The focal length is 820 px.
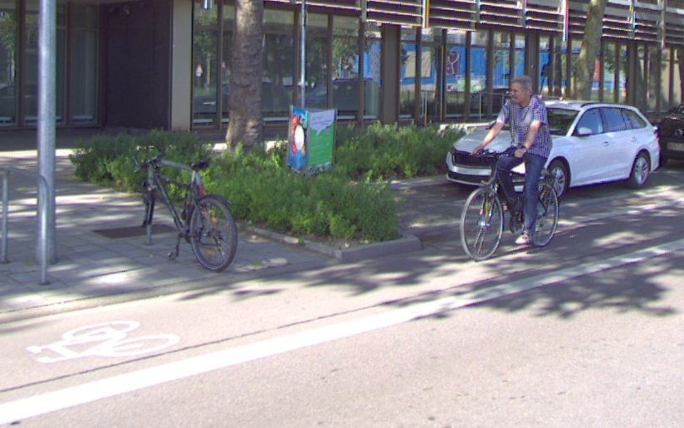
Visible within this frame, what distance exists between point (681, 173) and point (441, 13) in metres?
9.15

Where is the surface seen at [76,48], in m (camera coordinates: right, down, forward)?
(-7.32, -4.36, 22.04)

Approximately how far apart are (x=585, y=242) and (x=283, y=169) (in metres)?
4.05

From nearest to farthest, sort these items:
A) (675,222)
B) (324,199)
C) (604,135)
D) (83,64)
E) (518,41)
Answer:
(324,199), (675,222), (604,135), (83,64), (518,41)

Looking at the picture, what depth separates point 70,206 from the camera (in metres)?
10.1

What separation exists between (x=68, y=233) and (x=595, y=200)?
7.97 meters

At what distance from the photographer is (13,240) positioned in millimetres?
8101

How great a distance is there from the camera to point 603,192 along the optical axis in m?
13.7

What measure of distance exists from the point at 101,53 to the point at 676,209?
47.4 feet

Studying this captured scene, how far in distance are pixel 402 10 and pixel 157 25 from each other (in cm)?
697

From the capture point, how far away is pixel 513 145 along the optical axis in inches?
347

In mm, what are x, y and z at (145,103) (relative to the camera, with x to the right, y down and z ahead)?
(-4736, -2539, 19461)

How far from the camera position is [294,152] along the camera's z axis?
11.8m

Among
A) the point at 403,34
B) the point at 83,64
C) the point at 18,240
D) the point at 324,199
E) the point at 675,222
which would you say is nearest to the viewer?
the point at 18,240

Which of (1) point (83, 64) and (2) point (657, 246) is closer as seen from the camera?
(2) point (657, 246)

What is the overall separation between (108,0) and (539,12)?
51.2 feet

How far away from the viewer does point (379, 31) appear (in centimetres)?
2392

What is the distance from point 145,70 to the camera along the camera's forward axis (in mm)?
19219

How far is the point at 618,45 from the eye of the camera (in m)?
35.0

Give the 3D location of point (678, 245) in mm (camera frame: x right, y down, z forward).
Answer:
(3532, 288, 9014)

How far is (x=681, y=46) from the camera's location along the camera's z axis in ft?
126

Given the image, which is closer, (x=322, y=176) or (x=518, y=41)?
(x=322, y=176)

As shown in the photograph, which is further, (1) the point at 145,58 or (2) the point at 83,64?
(2) the point at 83,64
